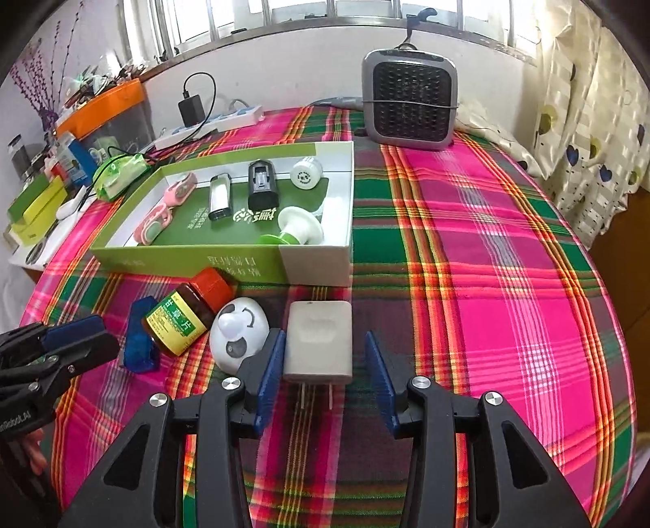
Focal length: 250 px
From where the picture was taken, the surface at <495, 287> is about six inches away.
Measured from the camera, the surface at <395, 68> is eight inches away.
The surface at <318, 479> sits three inches from the camera.
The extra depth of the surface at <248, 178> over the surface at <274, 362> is five inches.
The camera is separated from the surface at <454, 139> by twelve inches.
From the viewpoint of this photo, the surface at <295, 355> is four inches away.
